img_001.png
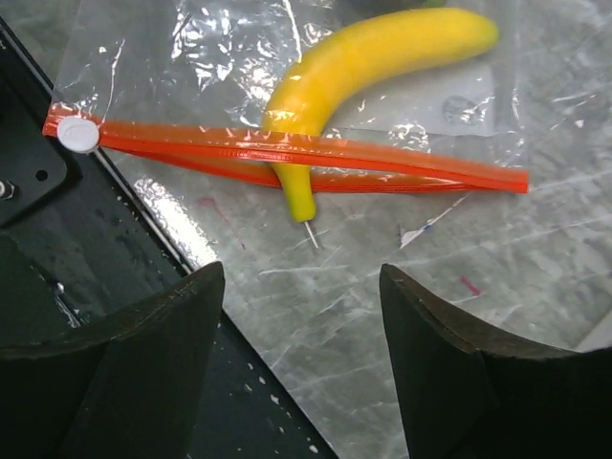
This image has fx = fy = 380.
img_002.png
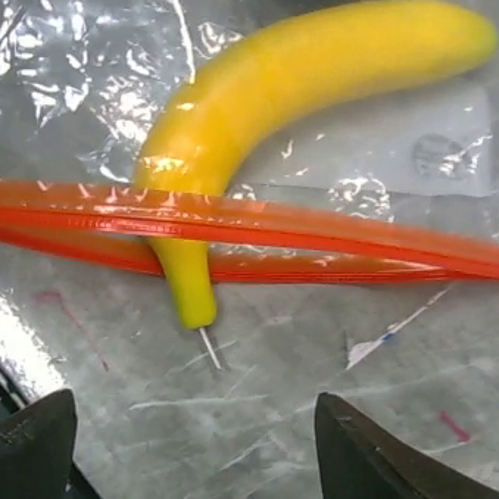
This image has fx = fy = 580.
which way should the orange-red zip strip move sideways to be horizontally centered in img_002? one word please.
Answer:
left
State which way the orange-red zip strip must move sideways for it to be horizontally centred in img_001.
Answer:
left
